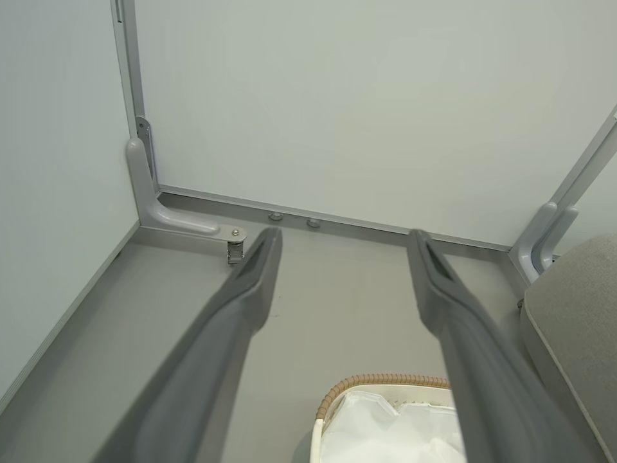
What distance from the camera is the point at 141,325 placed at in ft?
1.773

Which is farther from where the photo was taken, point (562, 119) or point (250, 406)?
point (562, 119)

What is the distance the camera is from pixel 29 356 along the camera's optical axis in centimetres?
39.9

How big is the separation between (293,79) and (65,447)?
0.636 meters

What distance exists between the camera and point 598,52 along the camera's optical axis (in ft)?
1.634

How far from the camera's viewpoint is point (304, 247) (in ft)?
2.442

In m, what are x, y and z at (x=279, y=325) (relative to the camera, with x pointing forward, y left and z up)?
(0.582, 0.051, -0.171)

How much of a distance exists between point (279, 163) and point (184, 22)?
0.296 m

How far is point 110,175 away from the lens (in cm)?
49.6

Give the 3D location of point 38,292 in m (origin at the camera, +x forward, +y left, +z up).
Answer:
(0.396, 0.327, -0.074)

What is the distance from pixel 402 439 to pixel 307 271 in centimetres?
35.8

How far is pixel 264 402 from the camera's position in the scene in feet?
1.574

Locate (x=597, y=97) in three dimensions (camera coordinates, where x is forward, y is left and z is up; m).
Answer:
(0.547, -0.568, 0.264)

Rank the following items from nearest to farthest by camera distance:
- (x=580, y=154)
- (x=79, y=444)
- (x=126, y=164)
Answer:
(x=79, y=444), (x=126, y=164), (x=580, y=154)

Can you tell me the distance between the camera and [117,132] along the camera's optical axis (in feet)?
1.605

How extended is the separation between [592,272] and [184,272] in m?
0.719

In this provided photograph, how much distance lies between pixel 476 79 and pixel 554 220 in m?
0.428

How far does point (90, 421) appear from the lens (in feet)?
1.402

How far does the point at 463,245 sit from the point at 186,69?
780mm

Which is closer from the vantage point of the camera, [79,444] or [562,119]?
[79,444]

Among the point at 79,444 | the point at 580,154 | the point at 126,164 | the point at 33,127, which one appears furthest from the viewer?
the point at 580,154

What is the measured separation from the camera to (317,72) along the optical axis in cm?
55.9

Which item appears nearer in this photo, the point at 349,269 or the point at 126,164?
the point at 126,164
